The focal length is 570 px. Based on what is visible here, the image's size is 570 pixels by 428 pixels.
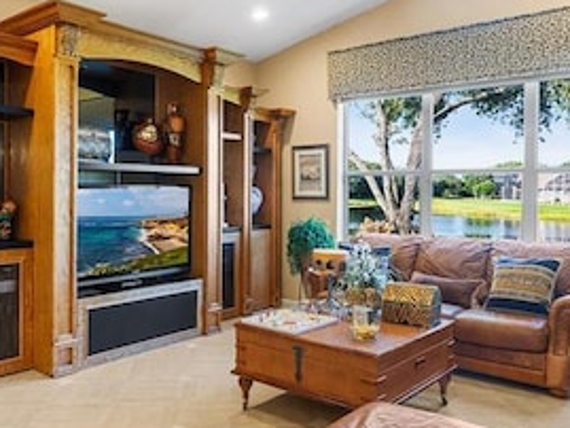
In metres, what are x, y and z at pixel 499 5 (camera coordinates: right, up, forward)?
(1.76, 1.72, 4.66)

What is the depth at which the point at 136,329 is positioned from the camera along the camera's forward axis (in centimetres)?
442

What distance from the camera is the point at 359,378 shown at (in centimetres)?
285

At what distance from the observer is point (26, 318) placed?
3.97m

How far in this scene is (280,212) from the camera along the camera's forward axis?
20.4 ft

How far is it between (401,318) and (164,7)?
3186 millimetres

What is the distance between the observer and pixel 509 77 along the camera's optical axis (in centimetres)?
463

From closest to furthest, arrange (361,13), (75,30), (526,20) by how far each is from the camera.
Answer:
1. (75,30)
2. (526,20)
3. (361,13)

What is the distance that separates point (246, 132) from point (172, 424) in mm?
2941

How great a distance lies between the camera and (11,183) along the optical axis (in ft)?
13.7

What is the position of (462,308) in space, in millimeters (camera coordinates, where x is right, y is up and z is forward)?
(1321, -697, 4280)

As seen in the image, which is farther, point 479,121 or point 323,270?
point 479,121

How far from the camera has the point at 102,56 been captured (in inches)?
160

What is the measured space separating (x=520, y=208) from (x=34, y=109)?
3.88 m

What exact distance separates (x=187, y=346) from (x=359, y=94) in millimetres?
2845

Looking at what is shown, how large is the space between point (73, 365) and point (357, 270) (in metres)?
2.14

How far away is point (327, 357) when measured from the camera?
297 cm

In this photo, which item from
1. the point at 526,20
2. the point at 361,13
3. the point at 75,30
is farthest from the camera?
the point at 361,13

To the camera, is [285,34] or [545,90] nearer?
[545,90]

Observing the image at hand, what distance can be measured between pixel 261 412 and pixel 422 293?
1.16 m

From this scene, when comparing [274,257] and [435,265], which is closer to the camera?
[435,265]

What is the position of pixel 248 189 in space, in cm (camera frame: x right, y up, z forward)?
(-35, 24, 542)

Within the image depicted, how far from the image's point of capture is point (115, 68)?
4.76 m
